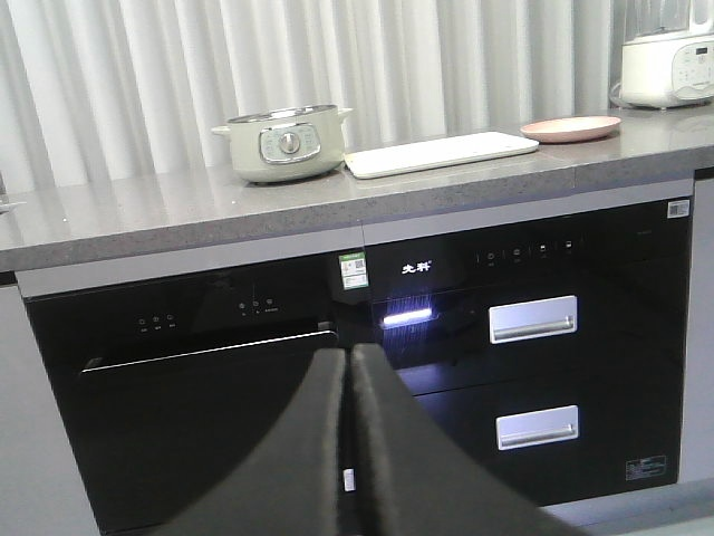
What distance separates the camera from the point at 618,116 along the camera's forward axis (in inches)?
54.24

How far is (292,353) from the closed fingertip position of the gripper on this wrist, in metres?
0.892

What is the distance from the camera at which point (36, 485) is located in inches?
40.62

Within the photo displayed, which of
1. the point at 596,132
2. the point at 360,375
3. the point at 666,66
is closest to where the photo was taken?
the point at 360,375

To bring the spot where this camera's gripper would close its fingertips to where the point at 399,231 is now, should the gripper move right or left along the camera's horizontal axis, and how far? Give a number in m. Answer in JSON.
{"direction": "right", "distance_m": 0.097}

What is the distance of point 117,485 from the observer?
104.8cm

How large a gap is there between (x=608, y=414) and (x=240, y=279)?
0.764 metres

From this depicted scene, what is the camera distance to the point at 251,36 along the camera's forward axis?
1456 millimetres

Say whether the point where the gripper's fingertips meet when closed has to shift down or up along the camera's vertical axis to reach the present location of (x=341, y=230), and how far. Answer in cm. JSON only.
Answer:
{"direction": "up", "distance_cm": 5.6}

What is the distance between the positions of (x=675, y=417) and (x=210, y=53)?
137.6cm

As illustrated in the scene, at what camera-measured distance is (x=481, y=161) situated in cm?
107.3

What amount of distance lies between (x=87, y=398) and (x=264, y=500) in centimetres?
105.0

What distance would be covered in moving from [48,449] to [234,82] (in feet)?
3.101

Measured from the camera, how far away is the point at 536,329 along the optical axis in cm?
103.3

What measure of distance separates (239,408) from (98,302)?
0.312 m

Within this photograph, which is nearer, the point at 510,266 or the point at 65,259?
the point at 65,259

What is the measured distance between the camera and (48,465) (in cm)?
102.1

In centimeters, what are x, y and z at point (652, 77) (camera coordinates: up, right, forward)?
(41.0, 74.9, 135.9)

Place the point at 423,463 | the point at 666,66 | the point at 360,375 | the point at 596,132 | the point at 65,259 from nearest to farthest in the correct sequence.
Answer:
the point at 423,463
the point at 360,375
the point at 65,259
the point at 596,132
the point at 666,66

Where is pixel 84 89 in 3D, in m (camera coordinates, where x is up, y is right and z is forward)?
(0.412, -0.683, 1.475)

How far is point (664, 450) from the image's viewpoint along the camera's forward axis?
3.734 feet

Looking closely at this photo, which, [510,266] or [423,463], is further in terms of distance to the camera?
[510,266]

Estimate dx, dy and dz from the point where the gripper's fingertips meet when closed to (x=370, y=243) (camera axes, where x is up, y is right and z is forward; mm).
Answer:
(33, 47, 837)

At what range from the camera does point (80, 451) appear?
3.340ft

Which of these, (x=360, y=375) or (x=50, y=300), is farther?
(x=50, y=300)

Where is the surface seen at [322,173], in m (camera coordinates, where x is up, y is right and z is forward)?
(0.151, -0.043, 1.157)

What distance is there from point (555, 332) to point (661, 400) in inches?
10.94
